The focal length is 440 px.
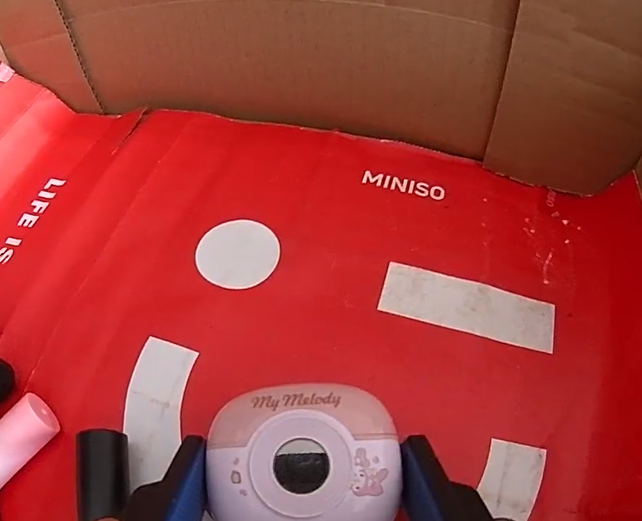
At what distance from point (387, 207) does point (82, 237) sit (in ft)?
0.424

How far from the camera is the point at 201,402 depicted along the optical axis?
12.9 cm

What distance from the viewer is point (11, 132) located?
0.202 meters

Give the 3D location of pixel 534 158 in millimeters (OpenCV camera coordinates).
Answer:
(91, -47, 170)

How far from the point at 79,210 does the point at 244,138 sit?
8.4 cm

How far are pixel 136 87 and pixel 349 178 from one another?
128mm

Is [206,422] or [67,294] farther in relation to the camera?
[67,294]

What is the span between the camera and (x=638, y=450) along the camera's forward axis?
0.096m

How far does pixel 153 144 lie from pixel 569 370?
0.203 meters

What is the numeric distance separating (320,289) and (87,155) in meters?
0.150

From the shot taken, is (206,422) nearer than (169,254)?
Yes

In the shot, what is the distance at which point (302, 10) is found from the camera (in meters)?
0.156

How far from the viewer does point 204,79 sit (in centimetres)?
19.8

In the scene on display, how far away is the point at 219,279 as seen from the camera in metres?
0.156

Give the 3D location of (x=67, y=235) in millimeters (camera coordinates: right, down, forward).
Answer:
(-111, -15, 172)

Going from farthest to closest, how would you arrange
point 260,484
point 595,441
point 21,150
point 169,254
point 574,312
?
point 21,150
point 169,254
point 574,312
point 595,441
point 260,484

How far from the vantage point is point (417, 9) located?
0.141 m

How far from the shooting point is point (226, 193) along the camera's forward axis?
182 mm

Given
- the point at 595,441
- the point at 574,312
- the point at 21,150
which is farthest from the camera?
the point at 21,150

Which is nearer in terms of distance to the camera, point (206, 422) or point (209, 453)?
point (209, 453)

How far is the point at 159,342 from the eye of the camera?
141mm

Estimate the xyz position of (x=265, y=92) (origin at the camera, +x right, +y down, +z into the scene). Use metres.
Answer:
(-0.025, -0.080, 0.195)

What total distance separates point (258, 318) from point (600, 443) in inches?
4.82
